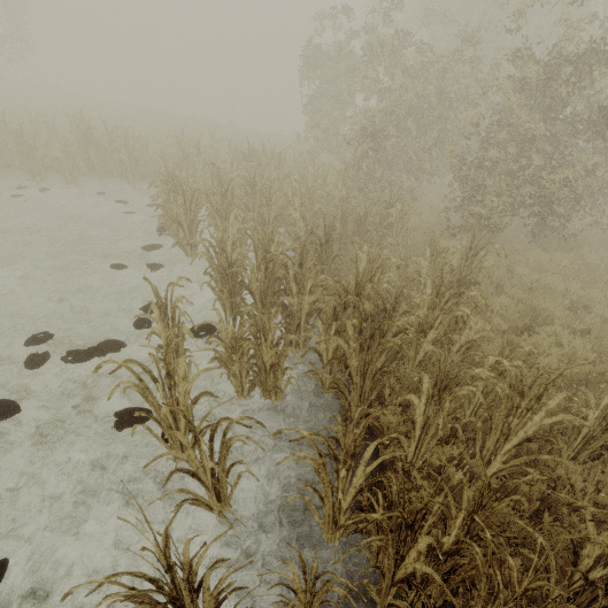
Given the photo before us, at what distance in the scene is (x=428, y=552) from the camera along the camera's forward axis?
3030 millimetres

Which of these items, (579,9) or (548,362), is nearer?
(548,362)

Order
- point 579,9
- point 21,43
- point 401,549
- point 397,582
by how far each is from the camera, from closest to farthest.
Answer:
point 401,549, point 397,582, point 579,9, point 21,43

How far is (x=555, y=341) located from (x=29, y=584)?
8352mm

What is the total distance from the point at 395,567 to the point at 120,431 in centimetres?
385

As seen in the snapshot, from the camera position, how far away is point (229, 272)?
6.70 metres

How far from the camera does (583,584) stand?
2783 millimetres

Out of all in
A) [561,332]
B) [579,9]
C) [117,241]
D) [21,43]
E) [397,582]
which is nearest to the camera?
[397,582]

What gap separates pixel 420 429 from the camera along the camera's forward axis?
408 cm

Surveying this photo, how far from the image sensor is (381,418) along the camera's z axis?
466 cm

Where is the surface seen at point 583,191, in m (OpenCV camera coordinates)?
(7.49, -2.99, 10.29)

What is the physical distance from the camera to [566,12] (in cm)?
904

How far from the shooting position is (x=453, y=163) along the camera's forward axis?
1050 centimetres

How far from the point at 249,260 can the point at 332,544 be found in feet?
13.5

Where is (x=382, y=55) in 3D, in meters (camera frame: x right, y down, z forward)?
(2.43, -7.77, 12.16)

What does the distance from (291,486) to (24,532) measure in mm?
2892

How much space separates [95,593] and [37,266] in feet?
24.8

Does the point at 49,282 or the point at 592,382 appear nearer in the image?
the point at 592,382

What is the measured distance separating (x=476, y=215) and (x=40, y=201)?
13.3 meters

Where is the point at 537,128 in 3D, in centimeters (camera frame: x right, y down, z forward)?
(534, -401, 886)

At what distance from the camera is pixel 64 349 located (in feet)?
20.2

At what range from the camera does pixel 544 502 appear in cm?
414

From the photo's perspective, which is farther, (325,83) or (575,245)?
(325,83)
